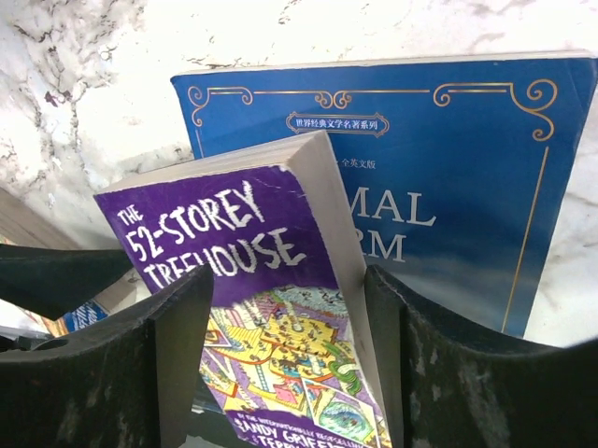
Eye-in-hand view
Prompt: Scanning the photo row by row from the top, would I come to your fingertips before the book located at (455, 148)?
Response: no

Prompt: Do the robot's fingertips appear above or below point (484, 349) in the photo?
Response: above

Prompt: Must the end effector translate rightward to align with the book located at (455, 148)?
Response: yes

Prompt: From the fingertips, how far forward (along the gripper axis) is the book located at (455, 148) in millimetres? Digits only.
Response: 12

